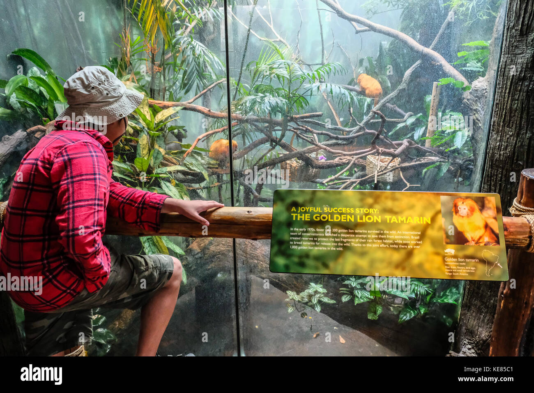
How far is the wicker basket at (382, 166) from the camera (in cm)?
216.8
